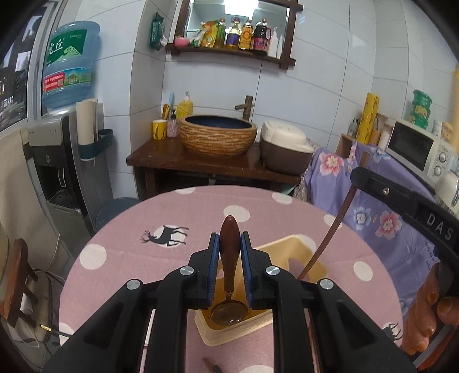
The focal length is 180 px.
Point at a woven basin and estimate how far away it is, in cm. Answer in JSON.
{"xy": [218, 138], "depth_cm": 68.1}
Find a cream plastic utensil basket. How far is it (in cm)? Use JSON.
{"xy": [304, 252], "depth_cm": 19.2}
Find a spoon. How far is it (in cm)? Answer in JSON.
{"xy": [229, 258], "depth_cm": 11.5}
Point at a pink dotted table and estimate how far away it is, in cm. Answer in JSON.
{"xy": [129, 258], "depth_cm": 29.6}
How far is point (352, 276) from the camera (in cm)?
31.4
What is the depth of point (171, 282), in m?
0.066
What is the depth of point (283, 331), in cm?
4.2
